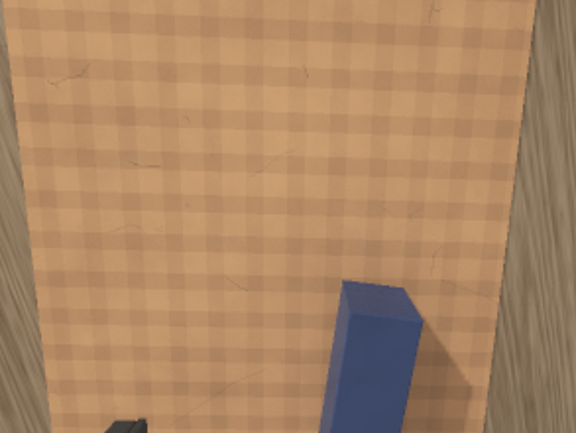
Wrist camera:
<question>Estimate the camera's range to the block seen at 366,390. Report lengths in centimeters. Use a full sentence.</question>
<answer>The block seen at 366,390 appears at a camera distance of 22.8 centimetres.</answer>
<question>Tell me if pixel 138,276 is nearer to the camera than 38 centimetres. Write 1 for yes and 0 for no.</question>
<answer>1</answer>
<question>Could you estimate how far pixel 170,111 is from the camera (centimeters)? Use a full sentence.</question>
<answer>The range from the camera to pixel 170,111 is 26.7 centimetres.</answer>
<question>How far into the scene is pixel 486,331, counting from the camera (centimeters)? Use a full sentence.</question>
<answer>Measured from the camera, pixel 486,331 is 27.6 centimetres away.</answer>
